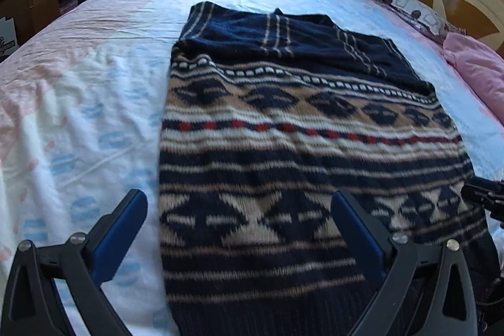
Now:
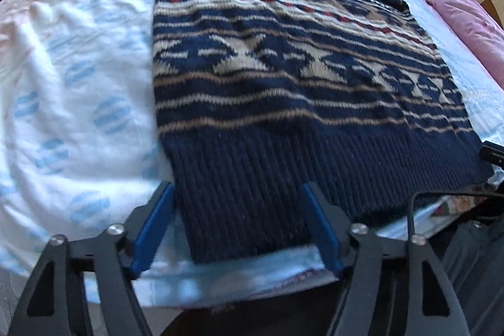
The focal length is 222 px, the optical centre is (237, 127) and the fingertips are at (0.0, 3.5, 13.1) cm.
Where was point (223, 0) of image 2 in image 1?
[238, 137]
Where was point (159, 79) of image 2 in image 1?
[166, 248]
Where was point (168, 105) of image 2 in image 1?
[175, 277]
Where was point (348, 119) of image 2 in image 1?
[356, 276]
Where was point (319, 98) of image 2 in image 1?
[329, 260]
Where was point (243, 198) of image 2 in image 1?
out of view
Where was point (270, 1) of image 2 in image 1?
[291, 131]
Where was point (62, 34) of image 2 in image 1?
[65, 148]
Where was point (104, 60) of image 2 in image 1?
[108, 203]
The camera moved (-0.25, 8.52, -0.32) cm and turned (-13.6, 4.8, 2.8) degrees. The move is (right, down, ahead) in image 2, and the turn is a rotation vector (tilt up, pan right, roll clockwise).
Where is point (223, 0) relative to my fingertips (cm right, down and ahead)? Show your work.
In image 1: (238, 137)
Lens distortion: too large to triangulate
Depth ≈ 18.9 cm
Right of the camera ≈ -1.3 cm
Down from the camera ≈ -12.2 cm
Offset = (right, down, depth) − fingertips = (-1.3, -12.2, 18.9) − (0.0, 3.5, 13.1) = (-1.3, -15.7, 5.8) cm
Would closing now pinch that exact spot? no
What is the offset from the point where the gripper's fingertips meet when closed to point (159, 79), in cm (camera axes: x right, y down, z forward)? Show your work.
In image 1: (166, 248)
Lens distortion: too large to triangulate
Depth ≈ 14.5 cm
Right of the camera ≈ -5.4 cm
Down from the camera ≈ -3.3 cm
Offset = (right, down, depth) − fingertips = (-5.4, -3.3, 14.5) − (0.0, 3.5, 13.1) = (-5.4, -6.8, 1.4) cm
Would closing now pinch that exact spot? no
